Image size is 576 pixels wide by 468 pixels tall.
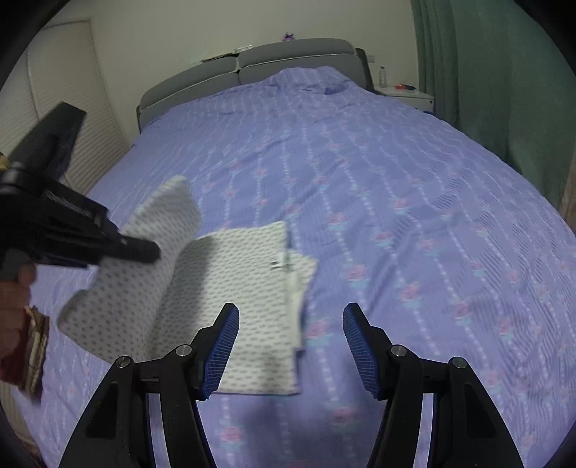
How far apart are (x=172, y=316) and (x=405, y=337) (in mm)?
246

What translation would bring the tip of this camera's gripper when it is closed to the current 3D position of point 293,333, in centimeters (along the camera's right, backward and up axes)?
(0.2, -6.5, -4.3)

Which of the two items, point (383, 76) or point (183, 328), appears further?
point (383, 76)

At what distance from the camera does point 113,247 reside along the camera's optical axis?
0.12 m

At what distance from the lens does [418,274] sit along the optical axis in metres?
0.21

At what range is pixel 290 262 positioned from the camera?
246 mm

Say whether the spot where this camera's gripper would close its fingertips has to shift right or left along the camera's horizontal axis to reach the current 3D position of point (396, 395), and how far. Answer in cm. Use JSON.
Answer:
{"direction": "right", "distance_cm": 3.1}

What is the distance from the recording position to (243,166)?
426mm

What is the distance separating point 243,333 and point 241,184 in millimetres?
273

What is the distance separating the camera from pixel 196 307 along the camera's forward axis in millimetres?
225

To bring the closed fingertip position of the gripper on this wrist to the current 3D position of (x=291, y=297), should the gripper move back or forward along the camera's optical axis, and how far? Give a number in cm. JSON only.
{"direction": "forward", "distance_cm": 8.8}

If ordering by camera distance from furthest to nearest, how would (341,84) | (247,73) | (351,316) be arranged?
(247,73) → (341,84) → (351,316)

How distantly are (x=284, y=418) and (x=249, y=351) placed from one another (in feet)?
0.23

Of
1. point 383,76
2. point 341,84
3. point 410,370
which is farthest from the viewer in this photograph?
point 383,76

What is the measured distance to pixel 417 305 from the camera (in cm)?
19.4

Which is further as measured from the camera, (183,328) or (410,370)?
(183,328)

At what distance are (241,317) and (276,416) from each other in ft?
0.34

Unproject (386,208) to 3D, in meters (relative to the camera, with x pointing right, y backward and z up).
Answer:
(0.132, -0.284, 0.053)

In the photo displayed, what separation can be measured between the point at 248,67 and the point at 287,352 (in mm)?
1782

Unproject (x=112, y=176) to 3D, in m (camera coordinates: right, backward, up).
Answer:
(-0.842, -0.762, 0.336)

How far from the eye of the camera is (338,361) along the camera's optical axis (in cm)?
18.0

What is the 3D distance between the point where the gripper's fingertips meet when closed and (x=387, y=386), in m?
0.08

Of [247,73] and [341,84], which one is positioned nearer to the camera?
[341,84]

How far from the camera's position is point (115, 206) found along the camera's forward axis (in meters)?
0.48

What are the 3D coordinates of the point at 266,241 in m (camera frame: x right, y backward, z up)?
(-0.029, -0.273, 0.007)

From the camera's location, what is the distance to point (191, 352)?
7.0cm

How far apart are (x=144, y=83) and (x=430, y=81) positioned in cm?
257.7
